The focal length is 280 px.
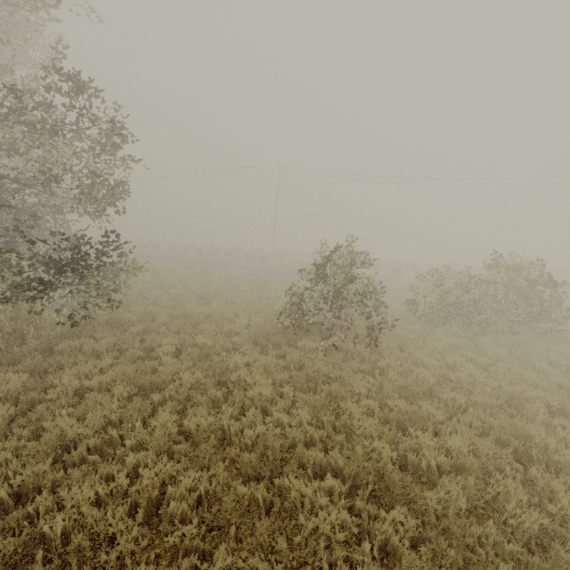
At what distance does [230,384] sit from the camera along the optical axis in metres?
7.14

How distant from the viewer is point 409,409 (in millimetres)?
6043

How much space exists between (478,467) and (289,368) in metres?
4.70

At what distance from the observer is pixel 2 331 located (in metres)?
8.41

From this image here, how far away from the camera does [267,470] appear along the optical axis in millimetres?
4570

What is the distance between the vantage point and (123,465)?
15.2 feet

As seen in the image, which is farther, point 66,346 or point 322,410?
point 66,346

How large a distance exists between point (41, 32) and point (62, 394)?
62.6ft

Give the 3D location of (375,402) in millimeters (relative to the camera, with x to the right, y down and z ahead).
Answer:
(2093, 2711, 6598)

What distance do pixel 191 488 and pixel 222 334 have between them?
627 centimetres

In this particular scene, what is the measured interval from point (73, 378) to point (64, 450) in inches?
59.0

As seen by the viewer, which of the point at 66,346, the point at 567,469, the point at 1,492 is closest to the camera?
the point at 1,492

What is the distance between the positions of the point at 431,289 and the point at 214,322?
31.6 ft

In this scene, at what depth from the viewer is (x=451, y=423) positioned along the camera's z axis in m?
6.05

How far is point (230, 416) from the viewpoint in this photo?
594 centimetres

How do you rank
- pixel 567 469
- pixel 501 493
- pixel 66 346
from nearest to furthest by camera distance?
pixel 501 493
pixel 567 469
pixel 66 346

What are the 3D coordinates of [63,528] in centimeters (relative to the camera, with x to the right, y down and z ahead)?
(-282, 310, 363)

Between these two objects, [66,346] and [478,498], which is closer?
[478,498]

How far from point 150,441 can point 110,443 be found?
745 millimetres

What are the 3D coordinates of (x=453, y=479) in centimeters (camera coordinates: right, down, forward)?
(281, 324, 474)

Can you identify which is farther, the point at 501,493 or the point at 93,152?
the point at 93,152

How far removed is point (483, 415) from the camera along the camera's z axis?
249 inches

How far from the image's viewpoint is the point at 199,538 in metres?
3.54
